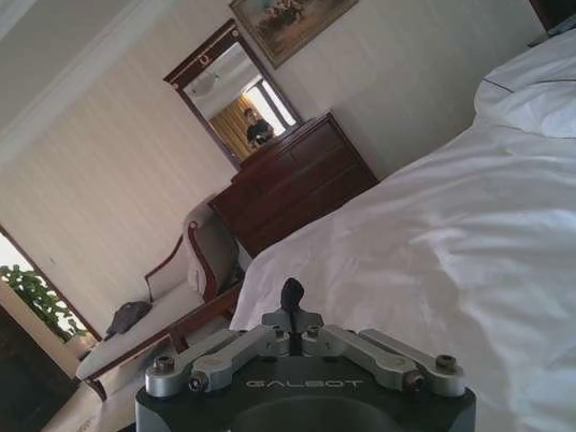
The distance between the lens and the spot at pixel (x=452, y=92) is three hundred thirty-three centimetres.
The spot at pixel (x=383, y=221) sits one hundred twenty-four centimetres from the camera.
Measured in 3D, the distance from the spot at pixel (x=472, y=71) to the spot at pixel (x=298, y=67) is one hundred thirty-three centimetres.
